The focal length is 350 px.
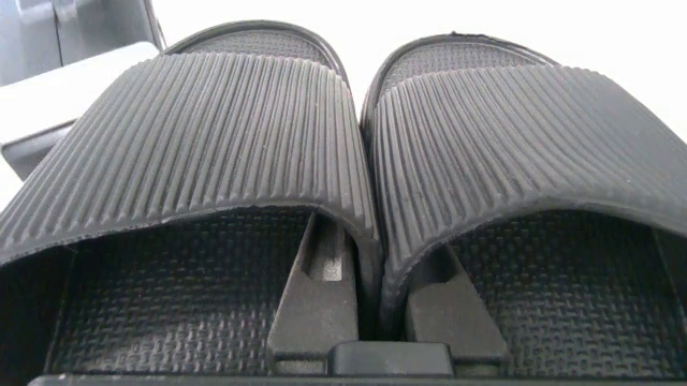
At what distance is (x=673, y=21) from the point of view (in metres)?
0.320

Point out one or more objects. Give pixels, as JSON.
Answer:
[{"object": "black slippers", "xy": [258, 118]}]

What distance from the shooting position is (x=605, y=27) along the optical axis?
12.94 inches

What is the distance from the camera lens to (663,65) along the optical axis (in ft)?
1.019

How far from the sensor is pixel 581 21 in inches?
13.20
